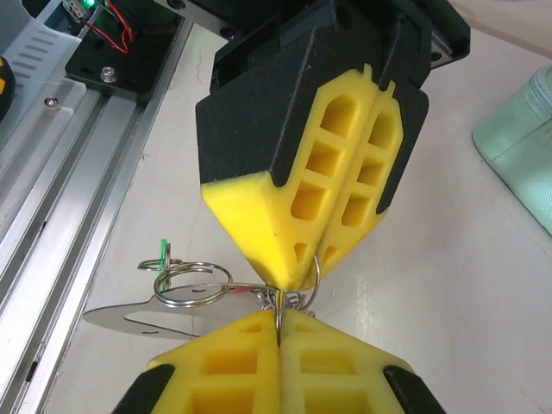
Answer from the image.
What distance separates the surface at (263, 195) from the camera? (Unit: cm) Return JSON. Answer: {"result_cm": 8.0}
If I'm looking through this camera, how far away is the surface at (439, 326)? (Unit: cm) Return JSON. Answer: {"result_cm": 27.1}
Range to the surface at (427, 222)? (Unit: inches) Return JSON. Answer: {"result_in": 12.6}
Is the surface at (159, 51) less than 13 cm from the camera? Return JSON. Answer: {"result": false}
